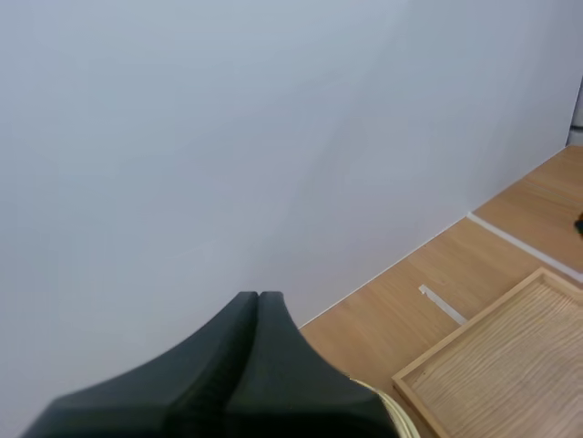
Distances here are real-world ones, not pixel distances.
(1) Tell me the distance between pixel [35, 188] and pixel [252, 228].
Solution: approx. 208 mm
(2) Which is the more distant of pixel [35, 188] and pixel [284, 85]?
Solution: pixel [284, 85]
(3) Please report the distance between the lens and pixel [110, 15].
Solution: approx. 247 mm
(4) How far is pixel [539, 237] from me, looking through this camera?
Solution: approx. 543 mm
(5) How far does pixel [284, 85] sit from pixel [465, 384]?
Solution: approx. 396 mm
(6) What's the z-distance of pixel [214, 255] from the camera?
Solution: approx. 403 mm
